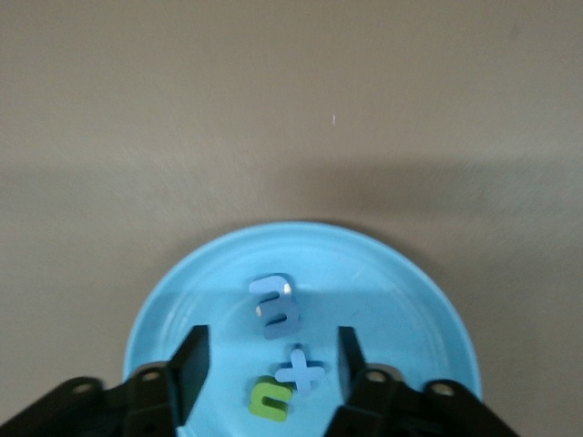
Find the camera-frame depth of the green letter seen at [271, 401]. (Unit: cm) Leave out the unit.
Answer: 21.8
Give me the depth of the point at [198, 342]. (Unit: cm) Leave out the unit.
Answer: 14.0
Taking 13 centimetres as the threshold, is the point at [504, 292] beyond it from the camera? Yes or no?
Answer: Yes
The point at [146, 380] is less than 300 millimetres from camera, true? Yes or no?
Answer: Yes
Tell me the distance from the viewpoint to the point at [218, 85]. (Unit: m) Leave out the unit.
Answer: 0.211
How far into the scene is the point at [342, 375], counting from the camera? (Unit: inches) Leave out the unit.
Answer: 5.5
